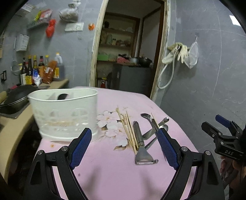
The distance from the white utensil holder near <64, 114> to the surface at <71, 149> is 0.133 m.
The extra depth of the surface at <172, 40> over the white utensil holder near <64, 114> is 0.630 m.
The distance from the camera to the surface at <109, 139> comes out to 0.247 m.
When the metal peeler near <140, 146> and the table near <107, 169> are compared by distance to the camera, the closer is the table.
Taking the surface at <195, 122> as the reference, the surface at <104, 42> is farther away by 1.103 m.
